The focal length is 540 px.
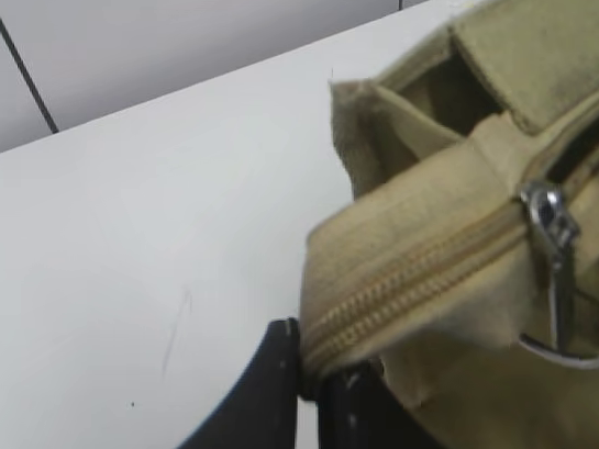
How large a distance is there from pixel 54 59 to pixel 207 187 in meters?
0.17

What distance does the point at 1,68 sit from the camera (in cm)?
41.1

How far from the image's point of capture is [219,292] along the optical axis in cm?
32.4

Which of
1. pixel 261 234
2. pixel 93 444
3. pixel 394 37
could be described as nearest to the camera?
pixel 93 444

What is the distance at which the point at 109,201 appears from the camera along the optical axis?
1.262 feet

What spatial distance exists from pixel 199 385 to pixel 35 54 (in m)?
0.30

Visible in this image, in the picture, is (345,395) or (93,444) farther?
(93,444)

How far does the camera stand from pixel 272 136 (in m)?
0.42

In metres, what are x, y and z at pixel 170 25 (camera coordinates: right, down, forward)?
(-0.111, -0.171, 0.466)

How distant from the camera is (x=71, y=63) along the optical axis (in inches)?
17.25

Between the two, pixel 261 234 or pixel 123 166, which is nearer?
pixel 261 234

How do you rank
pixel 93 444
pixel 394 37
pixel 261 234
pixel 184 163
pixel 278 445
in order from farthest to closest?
1. pixel 394 37
2. pixel 184 163
3. pixel 261 234
4. pixel 93 444
5. pixel 278 445

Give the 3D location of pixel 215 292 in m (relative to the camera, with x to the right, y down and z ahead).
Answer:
(-0.050, 0.041, 0.324)

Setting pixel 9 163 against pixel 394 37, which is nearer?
pixel 9 163

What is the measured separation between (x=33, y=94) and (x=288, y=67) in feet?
0.69

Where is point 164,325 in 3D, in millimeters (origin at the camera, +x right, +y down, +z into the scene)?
(-78, 58, 312)

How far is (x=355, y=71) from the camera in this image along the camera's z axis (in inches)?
18.26

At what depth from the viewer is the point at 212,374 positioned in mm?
289

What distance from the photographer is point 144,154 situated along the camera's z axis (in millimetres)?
416

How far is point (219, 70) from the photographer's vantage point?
0.52 metres

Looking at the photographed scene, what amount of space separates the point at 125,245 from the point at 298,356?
28.2cm

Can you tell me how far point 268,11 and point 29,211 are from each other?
28.0cm

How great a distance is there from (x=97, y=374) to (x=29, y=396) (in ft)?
0.12
